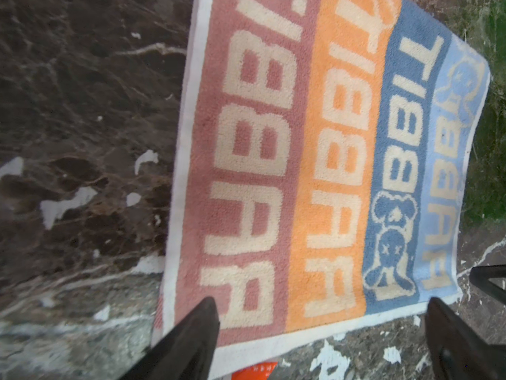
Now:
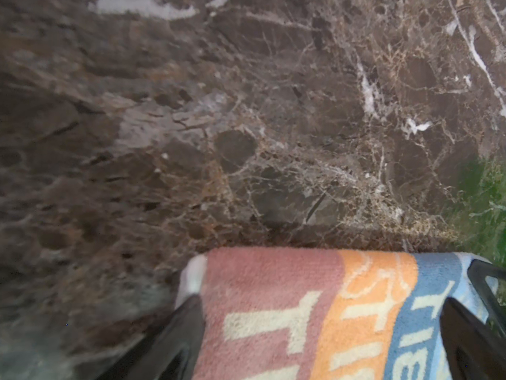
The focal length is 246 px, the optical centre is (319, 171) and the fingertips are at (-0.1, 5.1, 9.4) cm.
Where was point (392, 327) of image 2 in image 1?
[383, 56]
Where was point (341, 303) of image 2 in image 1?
out of view
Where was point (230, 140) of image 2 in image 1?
out of view
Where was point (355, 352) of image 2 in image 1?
[351, 55]
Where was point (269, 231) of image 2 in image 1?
out of view
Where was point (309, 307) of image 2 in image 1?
out of view
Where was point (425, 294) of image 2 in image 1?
[412, 38]
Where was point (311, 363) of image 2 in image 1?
[312, 34]
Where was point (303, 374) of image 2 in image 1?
[305, 40]
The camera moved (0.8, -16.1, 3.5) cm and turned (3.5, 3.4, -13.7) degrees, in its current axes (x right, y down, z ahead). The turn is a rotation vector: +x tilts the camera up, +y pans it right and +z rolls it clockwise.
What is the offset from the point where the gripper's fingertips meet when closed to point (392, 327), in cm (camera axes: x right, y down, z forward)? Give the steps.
In image 1: (383, 56)
Lens distortion: small, but non-square pixels can throw off triangulation
Depth by eye ≈ 16.0 cm
Right of the camera ≈ 4.8 cm
Down from the camera ≈ 9.5 cm
From the fingertips = (right, down, depth) − fingertips = (4.8, 9.5, 16.0) − (-0.1, 5.1, 9.4) = (4.9, 4.4, 6.6) cm
Between the fingers? no
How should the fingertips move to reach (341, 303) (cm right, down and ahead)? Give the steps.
In image 1: out of view, so can't triangulate
Depth by eye ≈ 13.0 cm
Right of the camera ≈ 1.2 cm
Down from the camera ≈ 6.6 cm
From the fingertips = (right, down, depth) − fingertips = (1.2, 6.6, 13.0) − (-0.1, 5.1, 9.4) = (1.3, 1.5, 3.6) cm
Between the fingers? no
